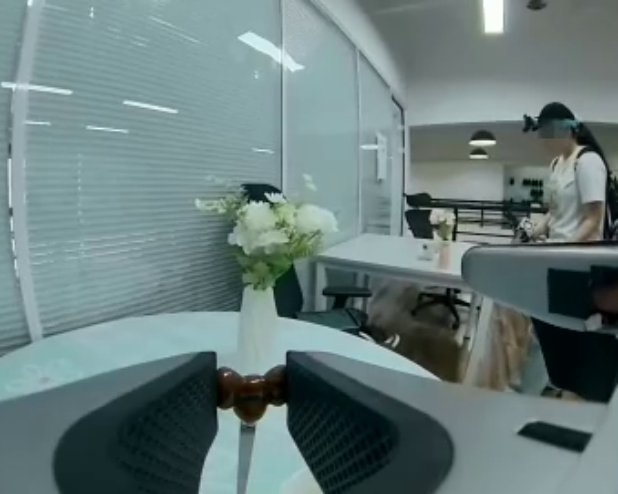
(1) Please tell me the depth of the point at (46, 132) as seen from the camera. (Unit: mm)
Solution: Estimated at 449 mm.
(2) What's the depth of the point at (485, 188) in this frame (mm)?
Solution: It's 4262 mm away.
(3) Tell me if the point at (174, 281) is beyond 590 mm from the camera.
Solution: yes
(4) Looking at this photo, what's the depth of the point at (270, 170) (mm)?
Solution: 1235 mm.
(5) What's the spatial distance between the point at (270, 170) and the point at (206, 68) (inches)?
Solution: Looks like 21.0 in.
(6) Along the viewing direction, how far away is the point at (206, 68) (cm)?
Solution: 83.8 cm, roughly.
